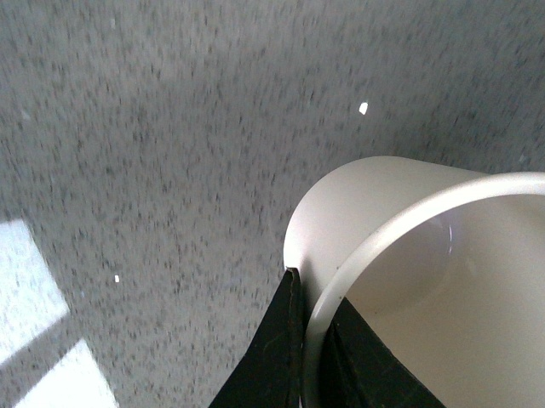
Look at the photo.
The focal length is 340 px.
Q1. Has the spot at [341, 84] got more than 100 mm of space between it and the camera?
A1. Yes.

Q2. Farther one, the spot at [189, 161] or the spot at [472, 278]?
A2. spot at [189, 161]

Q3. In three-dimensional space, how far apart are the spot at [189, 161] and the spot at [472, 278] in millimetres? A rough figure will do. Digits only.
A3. 152

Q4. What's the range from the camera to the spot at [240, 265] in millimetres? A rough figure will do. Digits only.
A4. 199

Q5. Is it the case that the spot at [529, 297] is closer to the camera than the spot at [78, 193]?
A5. Yes.

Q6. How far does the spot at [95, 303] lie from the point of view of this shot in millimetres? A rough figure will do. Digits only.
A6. 194

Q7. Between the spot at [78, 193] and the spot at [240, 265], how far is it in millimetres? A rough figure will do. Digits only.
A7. 99

